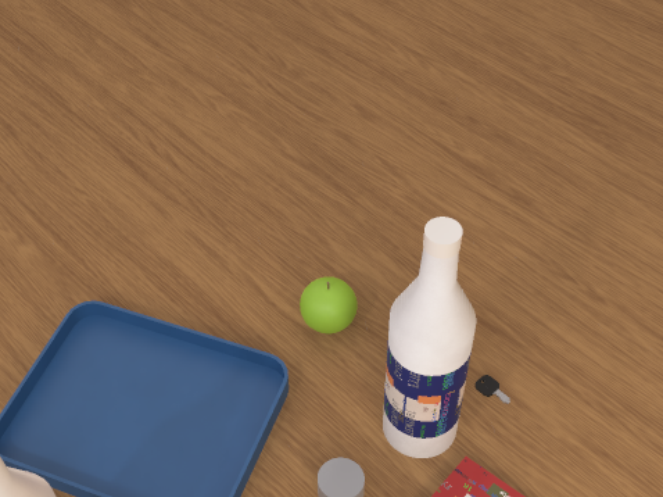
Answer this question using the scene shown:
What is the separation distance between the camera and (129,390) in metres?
1.032

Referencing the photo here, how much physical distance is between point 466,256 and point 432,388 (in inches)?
12.08

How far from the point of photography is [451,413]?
93.2cm

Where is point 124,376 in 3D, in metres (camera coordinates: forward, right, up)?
(1.044, -0.227, -0.141)

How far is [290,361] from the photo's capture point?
106.0cm

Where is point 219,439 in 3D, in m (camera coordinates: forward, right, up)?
(0.993, -0.116, -0.198)

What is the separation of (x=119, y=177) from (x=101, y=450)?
40.8cm

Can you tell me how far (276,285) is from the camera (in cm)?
113.2

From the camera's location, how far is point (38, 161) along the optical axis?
1.275m

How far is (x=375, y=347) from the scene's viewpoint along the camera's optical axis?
107.2cm

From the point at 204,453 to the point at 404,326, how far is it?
10.88 inches

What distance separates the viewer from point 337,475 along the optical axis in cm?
93.9

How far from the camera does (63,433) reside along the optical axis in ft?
3.270
